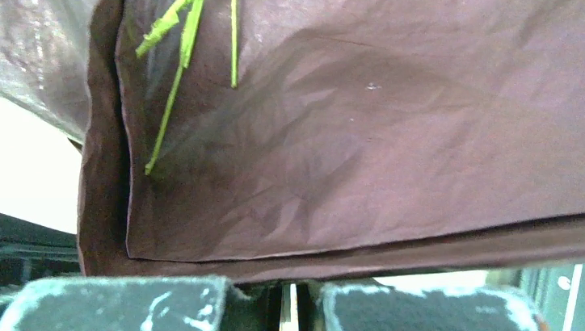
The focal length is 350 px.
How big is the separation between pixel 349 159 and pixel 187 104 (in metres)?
0.074

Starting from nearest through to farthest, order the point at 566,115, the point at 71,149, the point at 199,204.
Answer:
the point at 566,115 → the point at 199,204 → the point at 71,149

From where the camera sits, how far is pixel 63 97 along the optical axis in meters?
0.164

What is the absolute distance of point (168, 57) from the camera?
15.5cm

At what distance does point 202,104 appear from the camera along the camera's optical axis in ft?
0.497

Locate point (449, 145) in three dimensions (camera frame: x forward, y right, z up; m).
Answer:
(0.122, 0.056, 0.007)

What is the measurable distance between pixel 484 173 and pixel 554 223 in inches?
1.03

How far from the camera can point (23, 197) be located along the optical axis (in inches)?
7.61

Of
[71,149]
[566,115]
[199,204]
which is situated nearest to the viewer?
[566,115]

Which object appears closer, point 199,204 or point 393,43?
point 393,43

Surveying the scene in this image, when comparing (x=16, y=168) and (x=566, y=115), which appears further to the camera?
(x=16, y=168)

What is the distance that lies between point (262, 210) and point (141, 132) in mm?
65

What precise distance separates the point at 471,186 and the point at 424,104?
0.110ft

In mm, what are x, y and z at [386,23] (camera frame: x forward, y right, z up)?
(128, 35, 53)

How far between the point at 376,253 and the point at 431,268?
0.064ft

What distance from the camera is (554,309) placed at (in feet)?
0.350

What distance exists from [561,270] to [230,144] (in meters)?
0.124

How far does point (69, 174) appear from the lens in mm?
183

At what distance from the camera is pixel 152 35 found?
0.152m

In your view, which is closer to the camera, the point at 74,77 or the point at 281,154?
the point at 281,154

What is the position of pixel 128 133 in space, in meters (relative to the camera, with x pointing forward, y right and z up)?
(0.149, -0.069, 0.014)

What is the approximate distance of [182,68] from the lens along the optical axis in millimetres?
152

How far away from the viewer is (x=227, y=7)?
0.147 m
